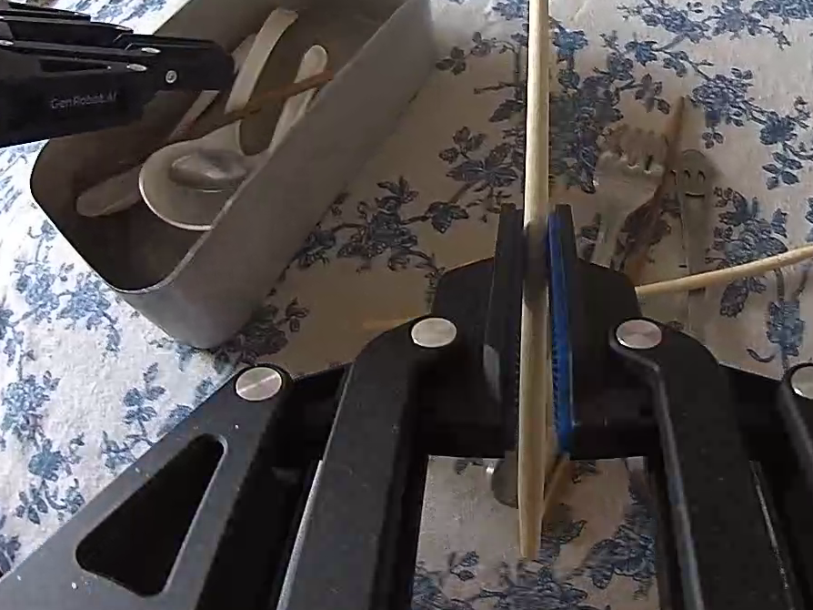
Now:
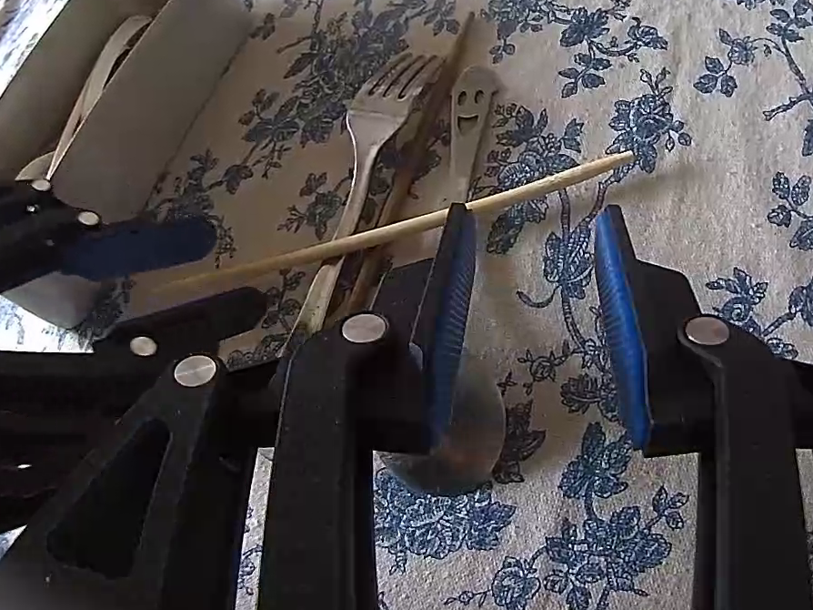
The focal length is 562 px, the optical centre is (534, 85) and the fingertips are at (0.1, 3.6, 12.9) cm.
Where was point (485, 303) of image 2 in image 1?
[719, 356]
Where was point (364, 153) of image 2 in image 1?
[613, 216]
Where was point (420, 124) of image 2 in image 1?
[655, 195]
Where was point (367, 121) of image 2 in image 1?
[617, 187]
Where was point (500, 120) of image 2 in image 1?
[720, 201]
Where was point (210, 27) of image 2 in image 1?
[412, 51]
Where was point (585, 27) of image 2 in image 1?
[778, 130]
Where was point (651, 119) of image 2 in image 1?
out of view
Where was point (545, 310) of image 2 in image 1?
[769, 365]
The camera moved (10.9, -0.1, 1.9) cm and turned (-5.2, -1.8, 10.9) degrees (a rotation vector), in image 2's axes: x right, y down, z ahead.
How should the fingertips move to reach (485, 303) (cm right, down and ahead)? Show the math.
Same point in image 1: (719, 356)
Lens distortion: too large to triangulate
Depth by eye ≈ 17.1 cm
Right of the camera ≈ -1.6 cm
Down from the camera ≈ 7.0 cm
From the fingertips = (right, down, depth) − fingertips = (-1.6, 7.0, 17.1) − (0.1, 3.6, 12.9) = (-1.7, 3.4, 4.2) cm
If I closed now, would that point be between the fingertips? no
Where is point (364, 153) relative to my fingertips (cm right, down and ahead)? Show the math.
Same point in image 1: (613, 216)
Lens distortion: small
Corrected for the turn = (613, 216) rotated by (5.2, 1.8, -10.9) degrees = (648, 145)
Parallax in x = 648 − 364 = 284 px
Pixels from centre = 648 − 534 = 114 px
Depth = (focal length × move right − pixels from centre × move ahead) ÷ parallax = (562 × 10.9 − 114 × 1.9) ÷ 284 = (6125.8 − 216.6) ÷ 284 = 5909.2 ÷ 284 = 20.8 cm
Right of the camera ≈ -6.5 cm
Down from the camera ≈ 2.6 cm
From the fingertips = (right, down, depth) − fingertips = (-6.5, 2.6, 20.8) − (0.1, 3.6, 12.9) = (-6.6, -1.0, 7.9) cm
If I closed now, would that point be between the fingertips? no
